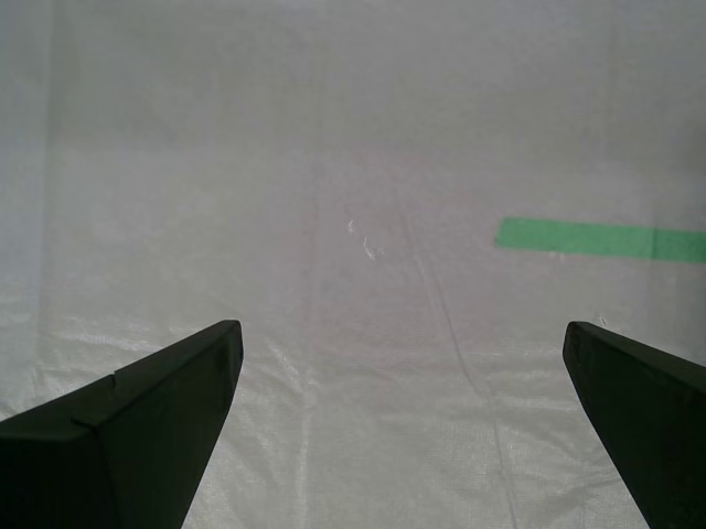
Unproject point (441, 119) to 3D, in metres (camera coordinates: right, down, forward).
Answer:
(0.049, -0.092, 0.265)

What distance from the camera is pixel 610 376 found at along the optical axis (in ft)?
0.287

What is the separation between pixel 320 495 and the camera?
0.268 meters

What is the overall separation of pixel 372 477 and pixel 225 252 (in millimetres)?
168

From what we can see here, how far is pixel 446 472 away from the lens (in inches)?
10.48

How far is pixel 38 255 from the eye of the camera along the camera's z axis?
0.278 m

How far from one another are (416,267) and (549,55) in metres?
0.153

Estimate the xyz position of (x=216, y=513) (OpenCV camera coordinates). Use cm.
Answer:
(-9.2, 15.5, 27.1)

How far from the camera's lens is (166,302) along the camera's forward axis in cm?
27.5

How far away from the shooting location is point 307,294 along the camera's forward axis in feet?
0.886

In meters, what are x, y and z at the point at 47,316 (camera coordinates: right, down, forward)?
(-0.204, 0.031, 0.278)

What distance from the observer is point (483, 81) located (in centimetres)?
26.4

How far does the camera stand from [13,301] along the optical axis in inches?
10.95

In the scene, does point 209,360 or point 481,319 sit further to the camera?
point 481,319

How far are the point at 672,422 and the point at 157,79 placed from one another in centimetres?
31.3

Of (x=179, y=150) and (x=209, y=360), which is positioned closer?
(x=209, y=360)

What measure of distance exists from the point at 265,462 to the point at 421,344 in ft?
0.403

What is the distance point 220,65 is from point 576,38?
22.2 centimetres

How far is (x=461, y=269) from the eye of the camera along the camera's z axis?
0.870ft

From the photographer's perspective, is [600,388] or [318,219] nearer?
[600,388]

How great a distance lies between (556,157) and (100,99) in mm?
292
